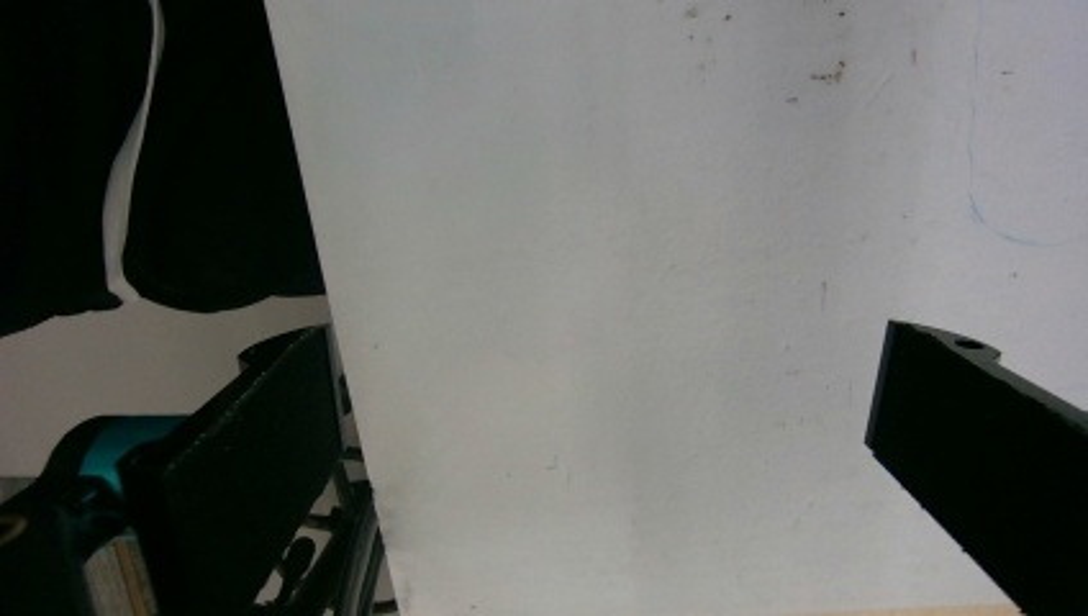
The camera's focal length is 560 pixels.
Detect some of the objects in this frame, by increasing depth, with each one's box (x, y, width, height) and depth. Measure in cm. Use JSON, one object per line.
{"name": "black fabric", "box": [0, 0, 151, 336], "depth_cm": 30.0}
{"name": "black fabric", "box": [123, 0, 200, 311], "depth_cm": 35.2}

